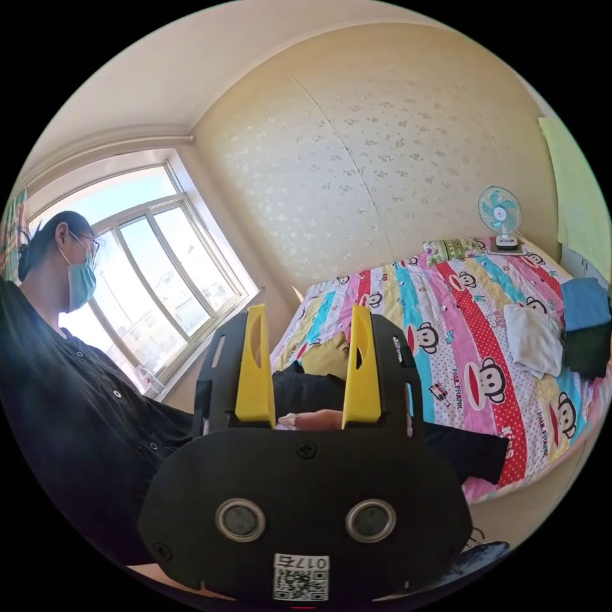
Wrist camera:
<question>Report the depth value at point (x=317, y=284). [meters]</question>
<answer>That's 2.255m.</answer>
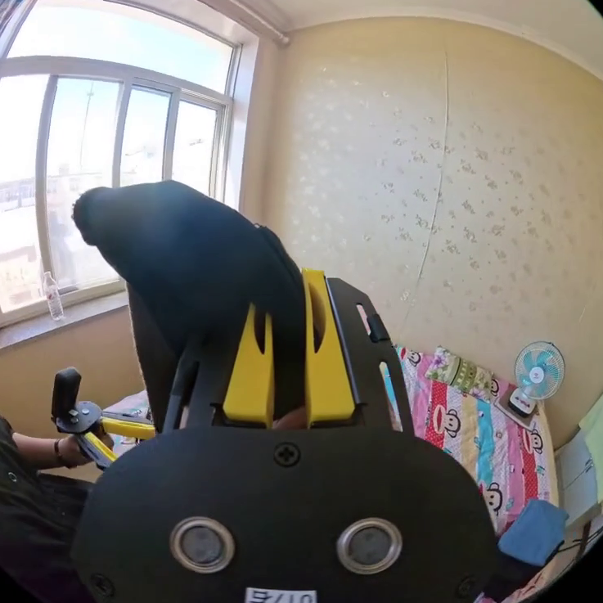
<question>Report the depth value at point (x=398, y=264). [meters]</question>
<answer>That's 1.683m.</answer>
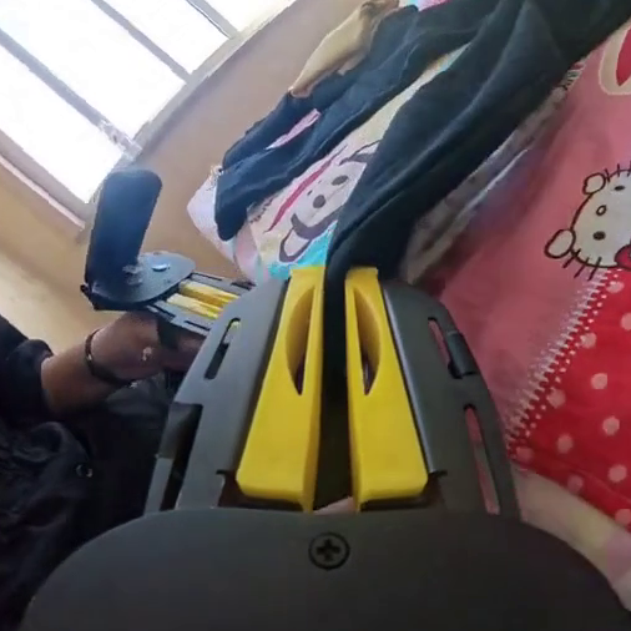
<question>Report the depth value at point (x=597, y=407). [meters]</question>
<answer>That's 0.118m.</answer>
